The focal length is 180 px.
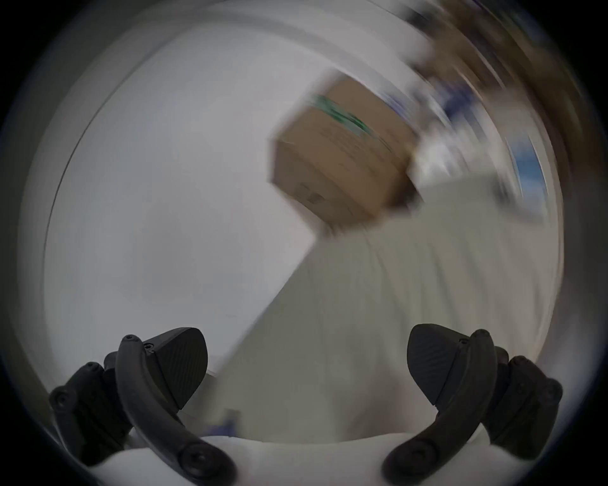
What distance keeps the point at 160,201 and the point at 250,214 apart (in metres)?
0.67

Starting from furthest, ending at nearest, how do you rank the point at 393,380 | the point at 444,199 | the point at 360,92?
the point at 360,92 → the point at 444,199 → the point at 393,380

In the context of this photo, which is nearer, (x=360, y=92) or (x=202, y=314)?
(x=360, y=92)

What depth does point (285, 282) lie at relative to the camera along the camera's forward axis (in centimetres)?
120.4

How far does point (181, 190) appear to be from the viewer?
3.300ft

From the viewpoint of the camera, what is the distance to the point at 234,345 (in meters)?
1.12

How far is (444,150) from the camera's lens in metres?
0.39

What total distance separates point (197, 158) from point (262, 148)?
469 mm

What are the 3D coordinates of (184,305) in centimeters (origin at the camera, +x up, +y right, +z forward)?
(-43.9, -84.4, 105.3)

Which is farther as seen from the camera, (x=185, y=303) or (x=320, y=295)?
(x=185, y=303)

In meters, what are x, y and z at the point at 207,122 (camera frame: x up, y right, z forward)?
(0.877, -0.694, 0.995)

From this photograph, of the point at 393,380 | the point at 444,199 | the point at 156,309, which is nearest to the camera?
the point at 393,380

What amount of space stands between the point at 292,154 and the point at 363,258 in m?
0.46

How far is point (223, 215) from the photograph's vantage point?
3.582 feet

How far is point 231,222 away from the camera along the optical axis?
110.8cm

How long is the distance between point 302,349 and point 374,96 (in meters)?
1.09

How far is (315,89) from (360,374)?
178.1cm

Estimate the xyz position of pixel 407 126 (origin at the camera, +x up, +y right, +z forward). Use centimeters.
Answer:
(56.5, 50.0, 65.9)

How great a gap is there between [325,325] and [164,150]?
1.49 meters

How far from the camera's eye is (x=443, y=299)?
0.28 meters

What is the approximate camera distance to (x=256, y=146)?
1103 mm

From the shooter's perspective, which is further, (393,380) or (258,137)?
(258,137)

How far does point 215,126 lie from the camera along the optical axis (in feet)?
3.32
